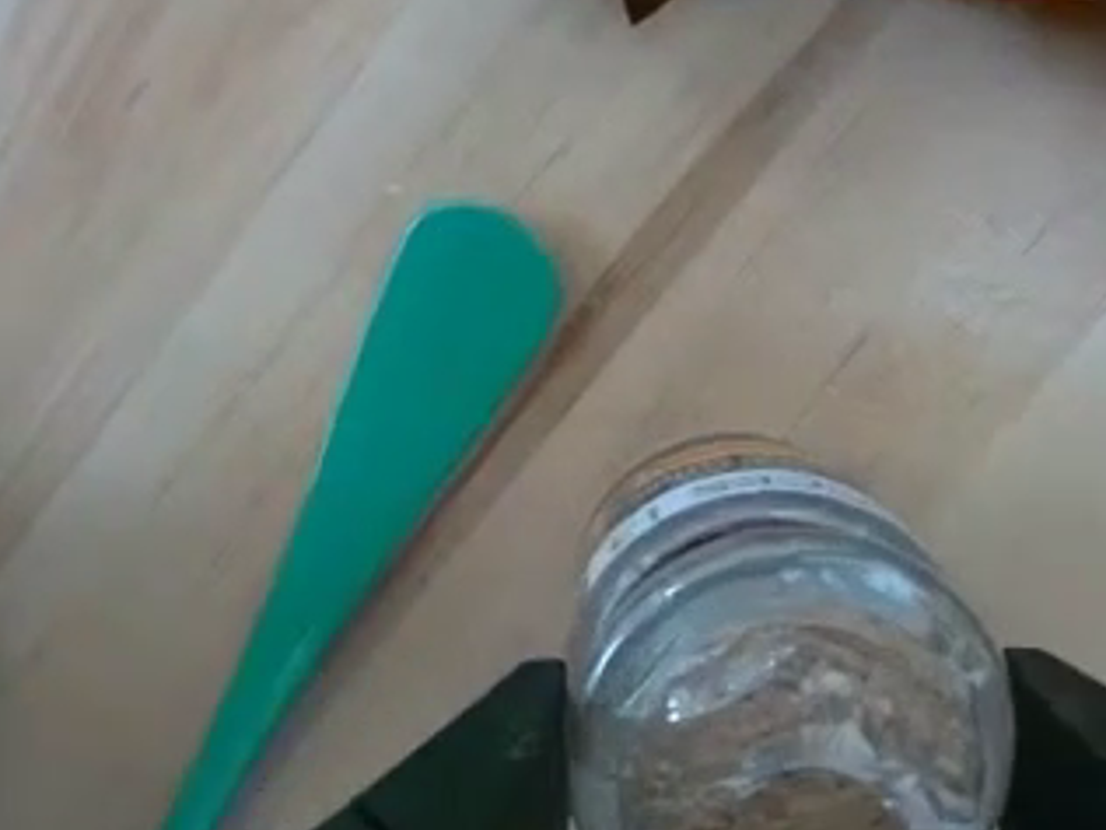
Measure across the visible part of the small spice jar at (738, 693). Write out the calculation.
Physical span ~ 3.5 cm
Edges: (572, 693), (1006, 693)
Span in pixels = 1006 - 572 = 434 px
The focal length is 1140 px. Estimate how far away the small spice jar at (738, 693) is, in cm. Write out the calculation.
Depth = focal length * physical span / span in pixels = 1140 * 3.5 / 434 = 9.2 cm
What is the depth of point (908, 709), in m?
0.087
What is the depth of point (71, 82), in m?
0.130
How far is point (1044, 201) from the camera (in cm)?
13.7
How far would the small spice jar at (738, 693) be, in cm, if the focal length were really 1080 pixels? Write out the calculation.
Depth = focal length * physical span / span in pixels = 1080 * 3.5 / 434 = 8.7 cm
